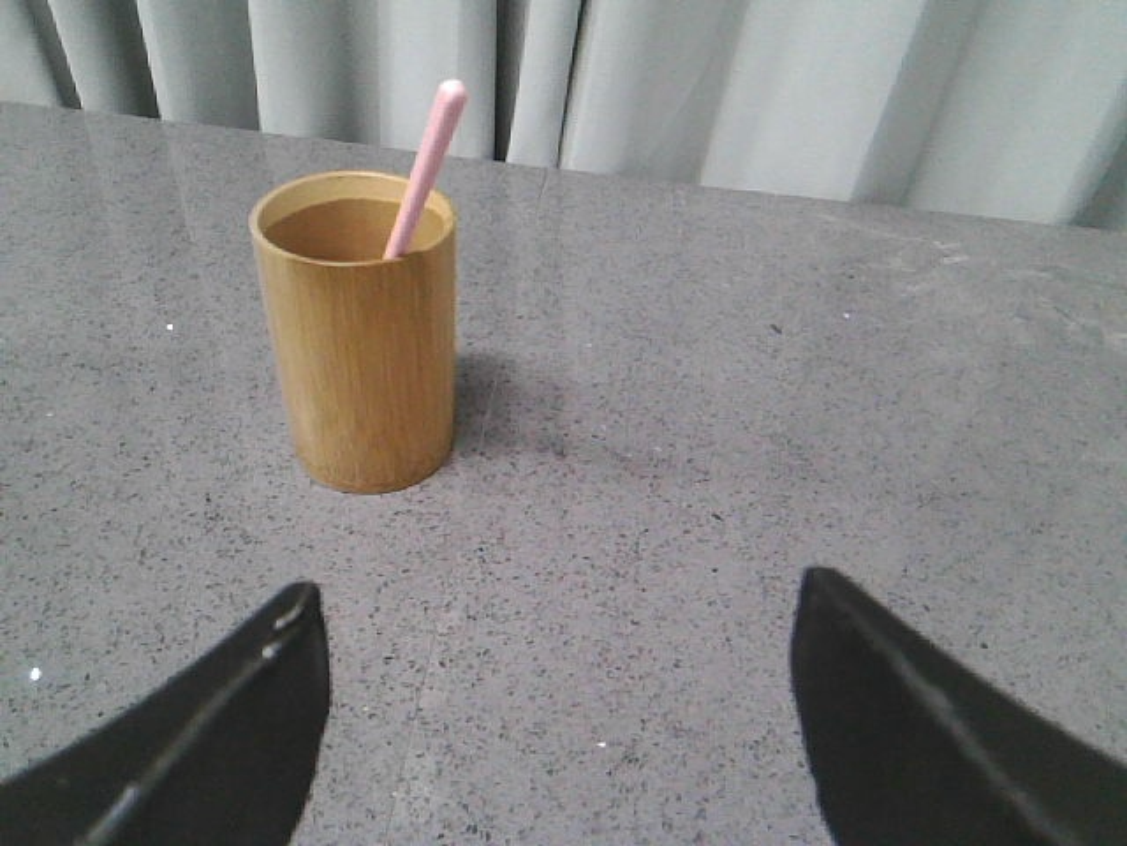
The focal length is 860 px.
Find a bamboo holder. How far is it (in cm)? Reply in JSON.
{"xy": [361, 325], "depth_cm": 34.6}
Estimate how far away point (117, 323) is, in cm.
49.8
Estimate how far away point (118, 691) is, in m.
0.328
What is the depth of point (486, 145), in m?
0.702
